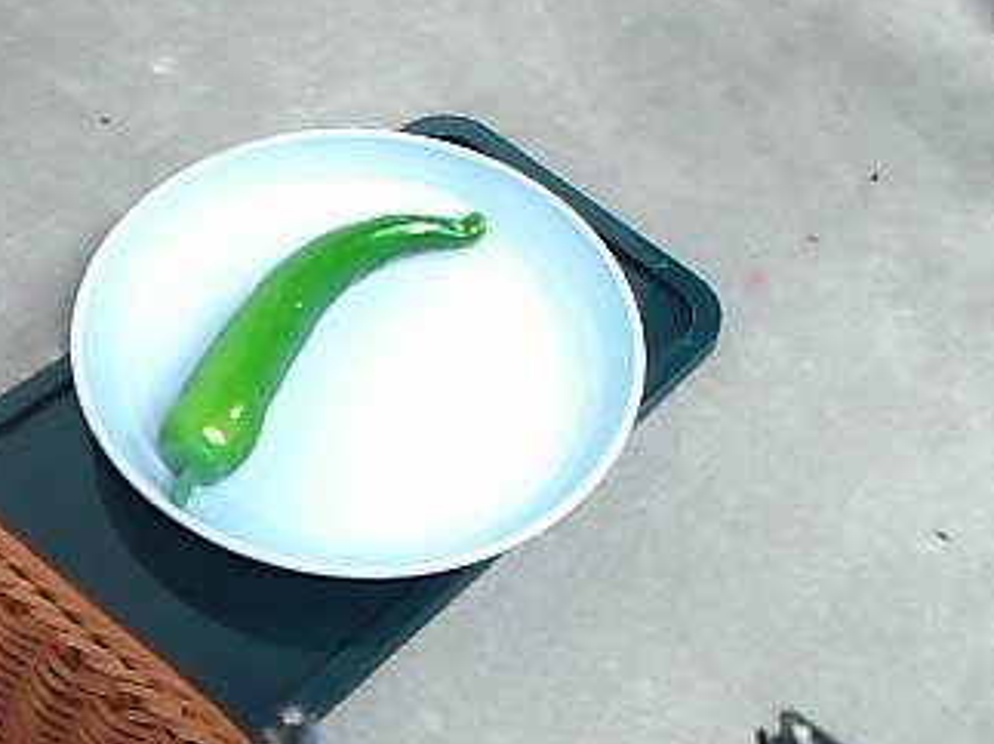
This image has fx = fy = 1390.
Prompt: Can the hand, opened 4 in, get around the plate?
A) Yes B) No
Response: B

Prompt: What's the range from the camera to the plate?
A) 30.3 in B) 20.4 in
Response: B

